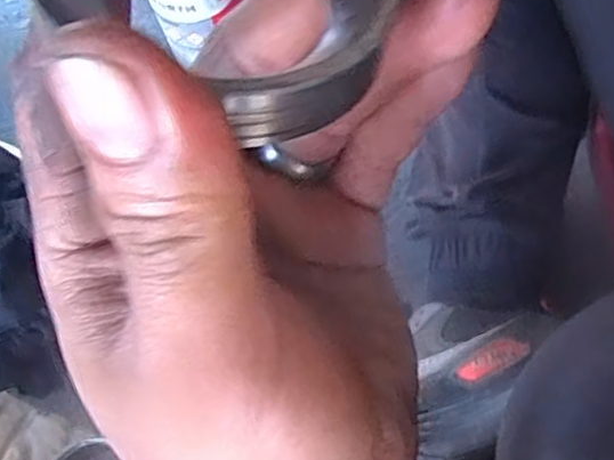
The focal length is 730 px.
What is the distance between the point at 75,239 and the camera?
0.488ft

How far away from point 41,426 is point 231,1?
13.99 inches

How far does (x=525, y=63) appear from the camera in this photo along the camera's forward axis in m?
0.547

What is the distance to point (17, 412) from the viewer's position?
1.929 ft

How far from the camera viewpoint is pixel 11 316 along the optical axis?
1.981 ft

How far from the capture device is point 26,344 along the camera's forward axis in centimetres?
60.0

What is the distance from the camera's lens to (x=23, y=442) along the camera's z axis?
0.579 meters

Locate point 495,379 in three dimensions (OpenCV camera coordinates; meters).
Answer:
(0.128, 0.101, 0.476)

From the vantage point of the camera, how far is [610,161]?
1.810 ft

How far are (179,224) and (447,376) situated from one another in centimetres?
40.2

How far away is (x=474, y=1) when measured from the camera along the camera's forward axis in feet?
0.460

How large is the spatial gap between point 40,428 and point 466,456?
0.335 metres

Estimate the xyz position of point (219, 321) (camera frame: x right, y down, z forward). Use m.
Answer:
(-0.014, 0.015, 0.117)

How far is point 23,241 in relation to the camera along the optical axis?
62.8 centimetres

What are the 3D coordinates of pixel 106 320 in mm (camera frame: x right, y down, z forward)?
(-38, 18, 141)
